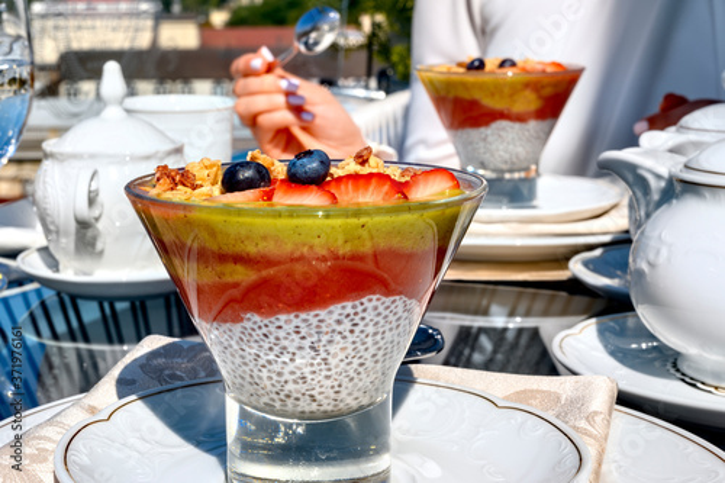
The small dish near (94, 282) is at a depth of 98.9 cm.
